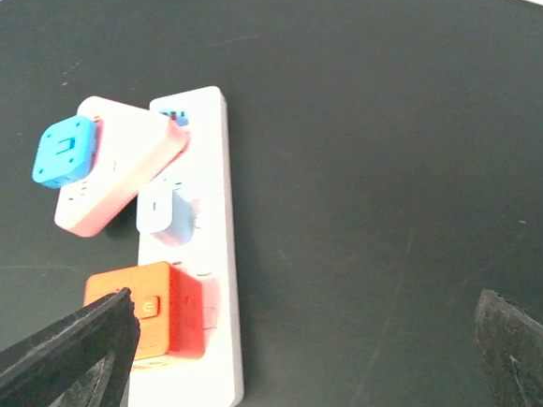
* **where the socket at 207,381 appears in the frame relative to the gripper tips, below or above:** below
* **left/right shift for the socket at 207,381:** left: 0.068 m
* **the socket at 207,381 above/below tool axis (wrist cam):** down: 0.169 m
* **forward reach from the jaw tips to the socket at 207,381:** 0.100 m
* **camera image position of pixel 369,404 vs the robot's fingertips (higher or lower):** lower
